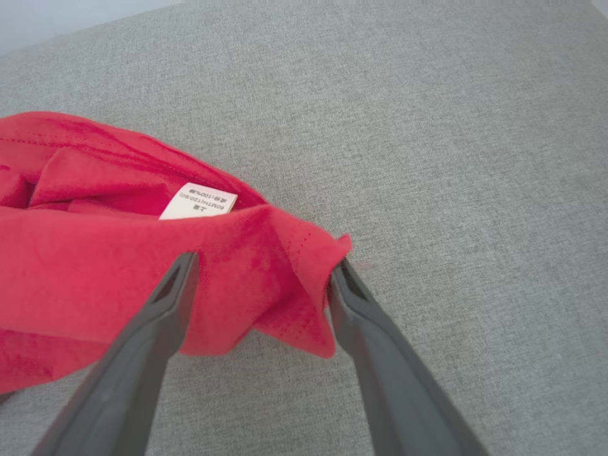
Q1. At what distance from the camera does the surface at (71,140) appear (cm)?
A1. 14.5 centimeters.

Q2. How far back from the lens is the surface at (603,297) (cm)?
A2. 15.0 centimeters.

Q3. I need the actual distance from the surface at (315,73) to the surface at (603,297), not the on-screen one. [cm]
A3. 19.0 centimeters.

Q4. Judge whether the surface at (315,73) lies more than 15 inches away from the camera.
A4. No.

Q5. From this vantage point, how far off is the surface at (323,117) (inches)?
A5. 7.3 inches.

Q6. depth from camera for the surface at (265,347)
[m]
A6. 0.132 meters.

